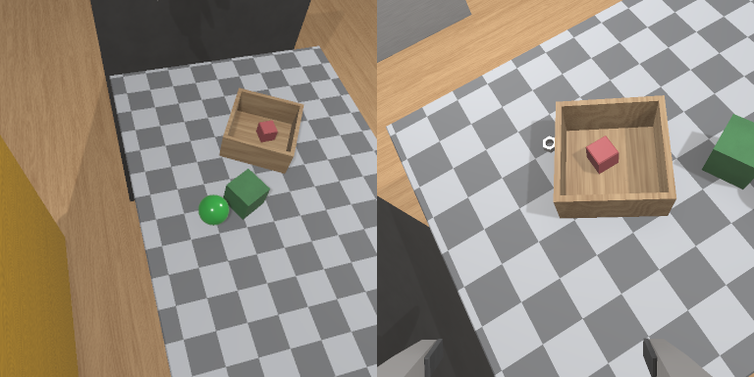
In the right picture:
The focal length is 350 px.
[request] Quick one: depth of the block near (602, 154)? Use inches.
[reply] 17.8 in.
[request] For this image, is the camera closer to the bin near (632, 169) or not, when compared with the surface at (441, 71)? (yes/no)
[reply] Yes.
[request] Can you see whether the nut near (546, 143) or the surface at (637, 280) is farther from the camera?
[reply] The nut near (546, 143).
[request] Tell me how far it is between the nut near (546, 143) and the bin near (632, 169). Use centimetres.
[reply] 12.9 cm.
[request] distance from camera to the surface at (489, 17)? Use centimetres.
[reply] 183.5 cm.
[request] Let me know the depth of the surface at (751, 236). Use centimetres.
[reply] 42.6 cm.
